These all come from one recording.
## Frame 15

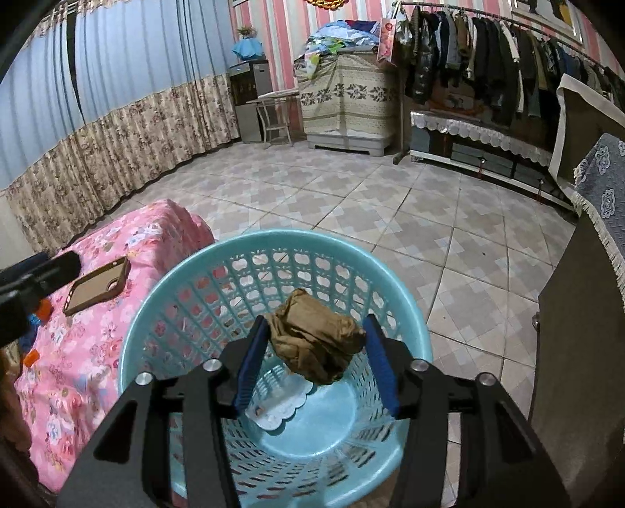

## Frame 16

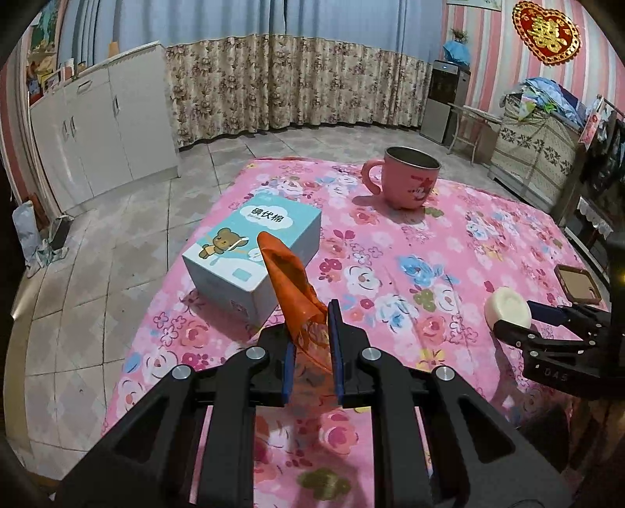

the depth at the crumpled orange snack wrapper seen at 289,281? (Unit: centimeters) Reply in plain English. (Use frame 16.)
About 9.7 centimetres from the camera.
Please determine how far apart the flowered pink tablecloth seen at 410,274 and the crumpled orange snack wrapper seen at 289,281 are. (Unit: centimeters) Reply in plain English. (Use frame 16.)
Just about 16.6 centimetres.
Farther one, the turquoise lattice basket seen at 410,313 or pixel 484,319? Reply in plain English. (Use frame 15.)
I think pixel 484,319.
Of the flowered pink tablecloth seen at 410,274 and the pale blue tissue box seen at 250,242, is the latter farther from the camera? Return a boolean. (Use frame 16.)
false
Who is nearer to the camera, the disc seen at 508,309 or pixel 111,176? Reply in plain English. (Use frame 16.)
The disc seen at 508,309 sits closer.
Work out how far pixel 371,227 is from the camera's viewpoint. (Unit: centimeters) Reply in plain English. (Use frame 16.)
Depth: 27.5 centimetres.
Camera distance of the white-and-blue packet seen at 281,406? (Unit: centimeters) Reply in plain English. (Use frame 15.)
It's 31.0 centimetres away.
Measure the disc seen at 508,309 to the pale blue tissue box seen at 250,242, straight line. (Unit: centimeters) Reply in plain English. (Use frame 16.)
roughly 24.0 centimetres
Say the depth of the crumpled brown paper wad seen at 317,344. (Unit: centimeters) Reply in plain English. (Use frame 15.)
10.7 centimetres, roughly.
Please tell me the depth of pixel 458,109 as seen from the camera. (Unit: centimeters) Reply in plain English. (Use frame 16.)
193.0 centimetres, roughly.
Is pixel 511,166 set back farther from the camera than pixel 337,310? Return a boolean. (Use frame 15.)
true
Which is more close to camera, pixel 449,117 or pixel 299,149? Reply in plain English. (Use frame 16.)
Pixel 299,149.
